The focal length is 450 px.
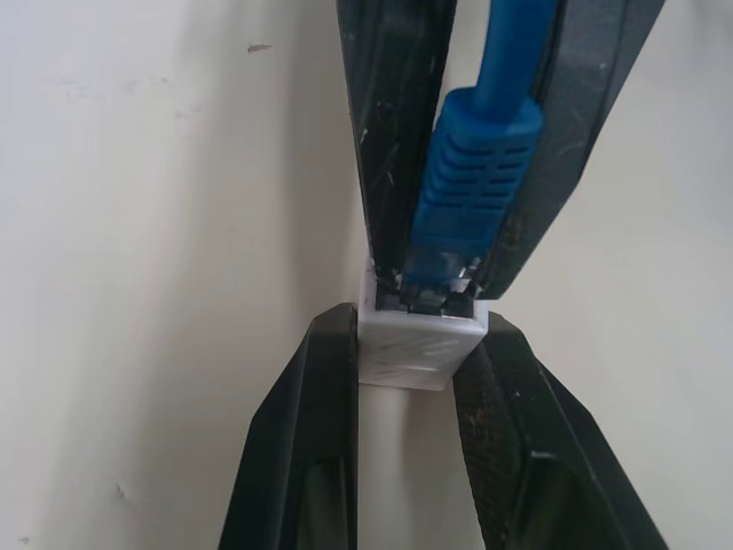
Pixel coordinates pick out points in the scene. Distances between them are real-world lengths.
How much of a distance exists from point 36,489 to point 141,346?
0.033 meters

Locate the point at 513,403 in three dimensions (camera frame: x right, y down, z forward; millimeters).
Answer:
(21, 18, 65)

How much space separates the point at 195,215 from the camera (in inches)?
4.40

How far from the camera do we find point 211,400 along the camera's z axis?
97 millimetres

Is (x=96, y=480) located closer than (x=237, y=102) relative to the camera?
Yes

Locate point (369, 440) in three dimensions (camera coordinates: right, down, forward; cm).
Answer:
(0.1, 3.4, 9.5)

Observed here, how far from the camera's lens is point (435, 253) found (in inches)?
2.51

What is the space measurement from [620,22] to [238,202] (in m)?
0.090

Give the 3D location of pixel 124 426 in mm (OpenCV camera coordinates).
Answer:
(-50, 31, 94)

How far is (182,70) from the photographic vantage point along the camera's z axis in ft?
0.419

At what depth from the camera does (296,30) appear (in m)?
0.135

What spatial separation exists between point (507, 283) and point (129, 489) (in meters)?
0.083

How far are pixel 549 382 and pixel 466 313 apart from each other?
1.6 centimetres

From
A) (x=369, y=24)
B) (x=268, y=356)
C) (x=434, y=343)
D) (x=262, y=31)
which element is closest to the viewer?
(x=369, y=24)

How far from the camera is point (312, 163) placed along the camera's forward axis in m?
0.120

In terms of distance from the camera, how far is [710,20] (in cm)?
15.1

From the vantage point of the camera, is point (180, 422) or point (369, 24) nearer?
point (369, 24)

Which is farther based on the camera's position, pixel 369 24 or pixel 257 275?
pixel 257 275

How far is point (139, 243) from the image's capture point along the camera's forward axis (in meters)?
0.108

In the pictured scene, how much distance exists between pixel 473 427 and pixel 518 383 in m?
0.013

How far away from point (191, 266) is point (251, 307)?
18 millimetres

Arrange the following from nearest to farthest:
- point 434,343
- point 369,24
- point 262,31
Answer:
point 369,24 → point 434,343 → point 262,31

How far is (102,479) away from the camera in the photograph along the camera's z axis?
9.0cm
